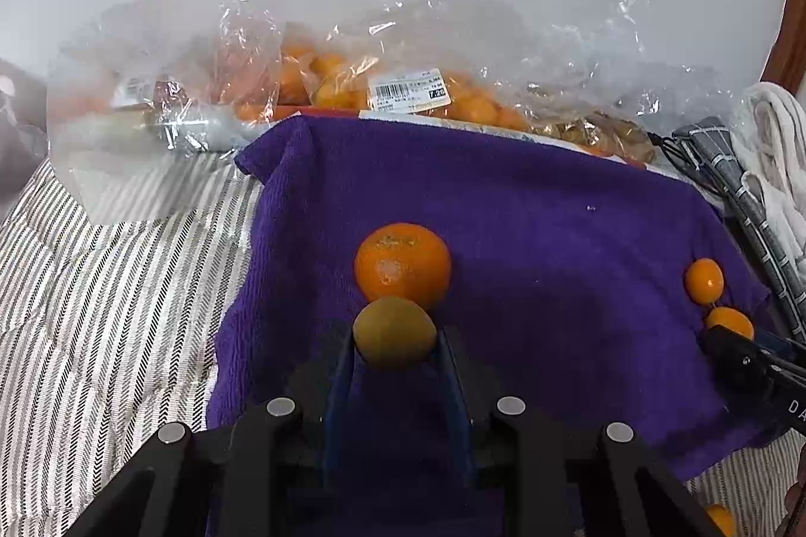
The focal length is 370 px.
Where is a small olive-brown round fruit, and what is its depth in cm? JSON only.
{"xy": [394, 333], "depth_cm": 11.1}
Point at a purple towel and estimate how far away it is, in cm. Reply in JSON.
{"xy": [549, 235], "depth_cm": 21.2}
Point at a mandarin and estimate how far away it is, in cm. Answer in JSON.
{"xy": [403, 265], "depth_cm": 14.5}
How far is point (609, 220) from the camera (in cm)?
23.3
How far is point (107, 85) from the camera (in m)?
0.184
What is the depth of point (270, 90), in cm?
21.2
